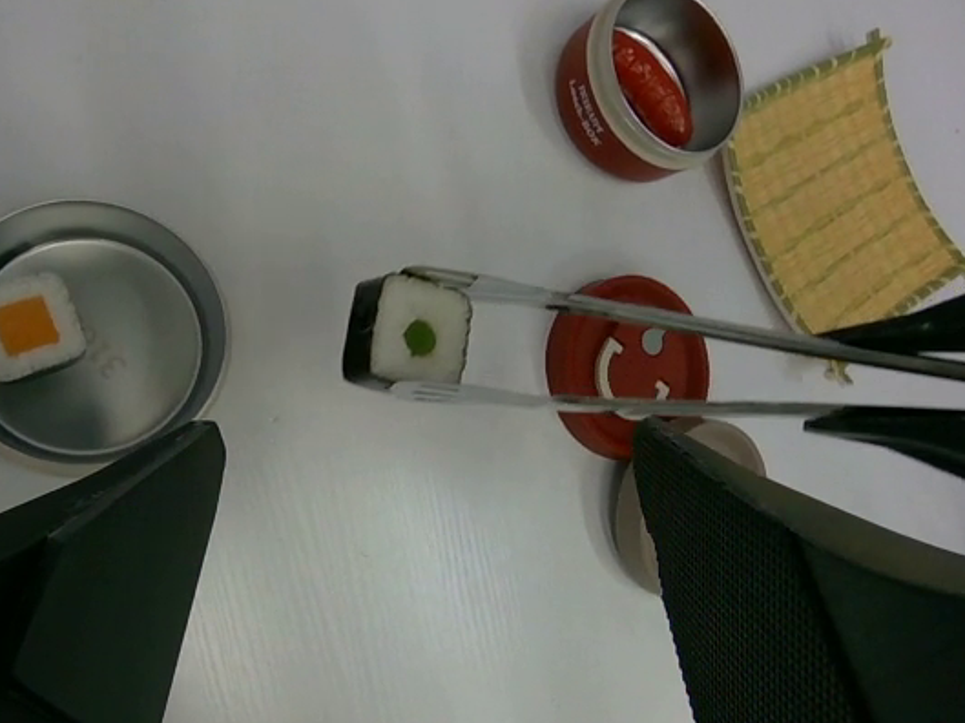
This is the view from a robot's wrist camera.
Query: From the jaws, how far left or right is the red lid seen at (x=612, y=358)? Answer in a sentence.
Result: The sideways correction needed to align the end effector with the red lid seen at (x=612, y=358) is 11.7 centimetres right.
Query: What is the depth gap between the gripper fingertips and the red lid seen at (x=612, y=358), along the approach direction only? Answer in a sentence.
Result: Moving straight along its axis, the tool tip reaches the level of the red lid seen at (x=612, y=358) after 19.5 centimetres.
